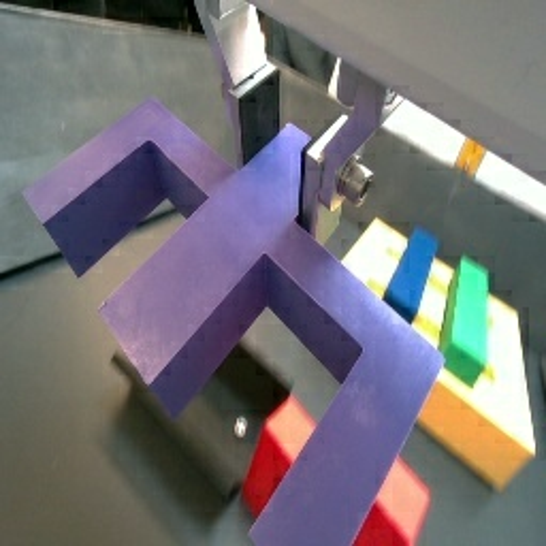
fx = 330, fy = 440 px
The picture puts point <47, 440> at a depth of 24.1 cm.
Relative to the camera, point <111, 229> sits at a depth of 15.7 cm.
From the lens, point <195, 284> is about 11.5 cm away.
Going straight from point <408, 50> to point <58, 286> covers 36.5 cm.
Of point <58, 286> and point <33, 391>, nearest the camera position is point <33, 391>.
Taking depth into account, point <33, 391> and point <216, 372> are 14.8 cm apart.
The estimated depth of point <408, 50> from the camera is 6.5 cm.
